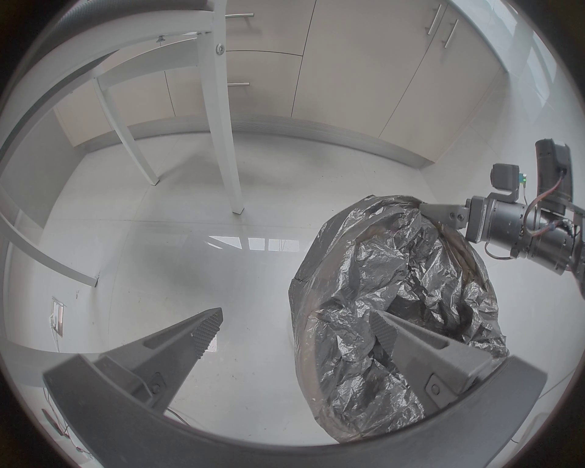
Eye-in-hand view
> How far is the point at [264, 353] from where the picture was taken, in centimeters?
27.9
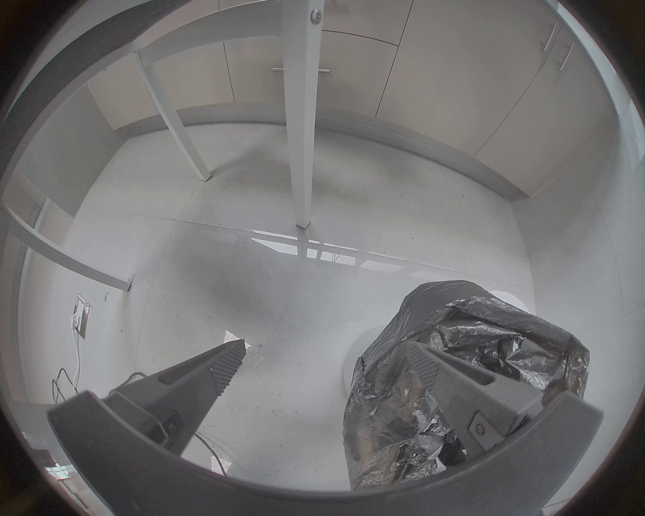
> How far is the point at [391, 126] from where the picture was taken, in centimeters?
47.0
